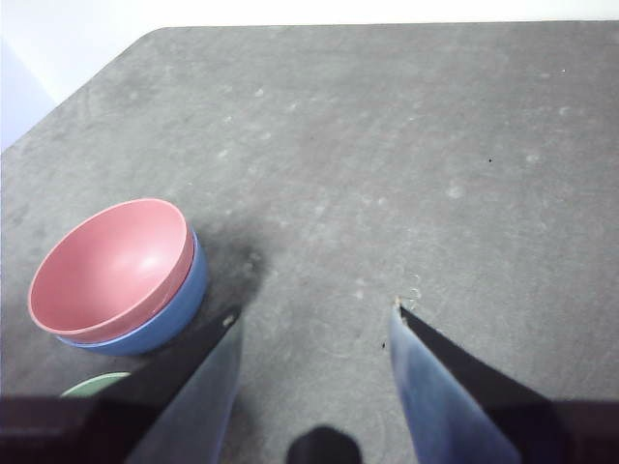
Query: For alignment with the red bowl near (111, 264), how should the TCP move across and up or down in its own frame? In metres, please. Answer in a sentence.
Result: The sideways and vertical offset from the gripper's axis to the red bowl near (111, 264) is 0.212 m left and 0.125 m down.
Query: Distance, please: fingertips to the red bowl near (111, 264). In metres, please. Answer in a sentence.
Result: The separation between the fingertips and the red bowl near (111, 264) measures 0.385 m.
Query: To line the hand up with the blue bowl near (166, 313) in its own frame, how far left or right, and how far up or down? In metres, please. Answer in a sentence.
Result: The alignment correction needed for the blue bowl near (166, 313) in gripper coordinates is 0.123 m left and 0.122 m down.
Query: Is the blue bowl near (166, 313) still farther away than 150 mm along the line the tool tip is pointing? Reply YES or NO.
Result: YES
